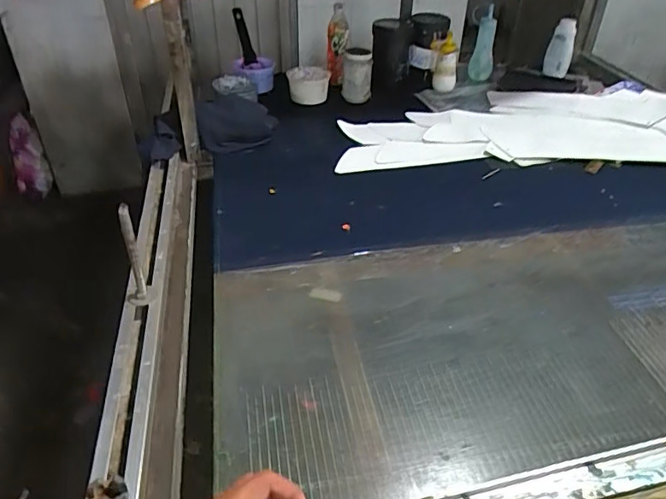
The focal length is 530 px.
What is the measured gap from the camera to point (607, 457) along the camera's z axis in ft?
1.653

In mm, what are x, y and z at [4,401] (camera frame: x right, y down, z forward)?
(-1095, 506, 1750)

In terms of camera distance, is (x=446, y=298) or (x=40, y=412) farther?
(x=40, y=412)

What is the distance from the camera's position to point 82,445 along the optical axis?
1640 mm

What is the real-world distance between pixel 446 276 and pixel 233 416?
1.317 feet

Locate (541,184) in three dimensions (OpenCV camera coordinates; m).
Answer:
(0.430, -0.133, 1.083)

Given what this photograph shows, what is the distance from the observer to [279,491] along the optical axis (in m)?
0.433

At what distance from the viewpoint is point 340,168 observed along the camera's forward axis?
1148 mm

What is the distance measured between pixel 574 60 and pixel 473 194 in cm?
97.9

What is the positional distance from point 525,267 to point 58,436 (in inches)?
59.74

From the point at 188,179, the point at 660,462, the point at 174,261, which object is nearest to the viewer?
the point at 660,462

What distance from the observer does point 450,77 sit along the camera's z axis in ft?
5.010

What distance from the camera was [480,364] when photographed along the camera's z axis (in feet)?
2.287

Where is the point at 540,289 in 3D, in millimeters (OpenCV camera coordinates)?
(325, 62, 822)

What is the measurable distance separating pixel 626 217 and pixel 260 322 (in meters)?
0.734

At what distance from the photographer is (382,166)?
1.169 meters

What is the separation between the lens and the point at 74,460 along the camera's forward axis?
1620mm

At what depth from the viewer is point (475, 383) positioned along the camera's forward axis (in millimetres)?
670

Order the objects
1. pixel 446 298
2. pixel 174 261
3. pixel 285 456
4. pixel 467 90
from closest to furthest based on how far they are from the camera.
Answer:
1. pixel 285 456
2. pixel 446 298
3. pixel 174 261
4. pixel 467 90

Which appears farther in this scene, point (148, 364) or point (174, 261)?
point (174, 261)

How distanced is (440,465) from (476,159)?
782 mm

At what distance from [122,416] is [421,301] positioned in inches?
17.07

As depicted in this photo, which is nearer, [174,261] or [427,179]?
[174,261]
